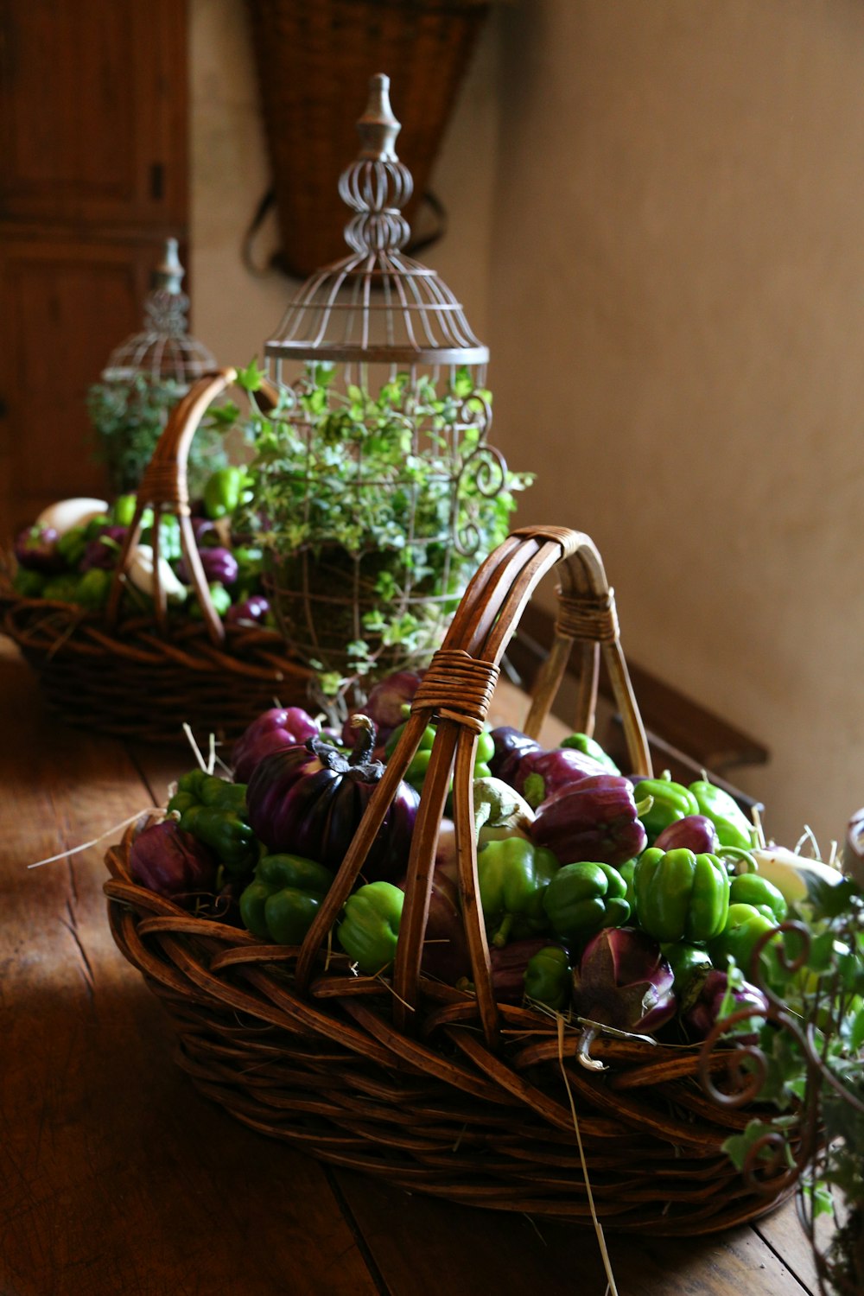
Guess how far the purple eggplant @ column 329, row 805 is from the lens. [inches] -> I'd estimate 47.7 in.
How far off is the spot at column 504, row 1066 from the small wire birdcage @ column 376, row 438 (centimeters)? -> Best guess: 75.1 cm.
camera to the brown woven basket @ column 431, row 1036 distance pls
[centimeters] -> I'd say 113.3 cm.
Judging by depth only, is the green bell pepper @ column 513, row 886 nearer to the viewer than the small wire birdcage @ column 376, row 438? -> yes
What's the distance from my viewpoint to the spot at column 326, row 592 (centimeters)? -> 170.3 cm.
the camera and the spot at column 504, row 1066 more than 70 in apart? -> no
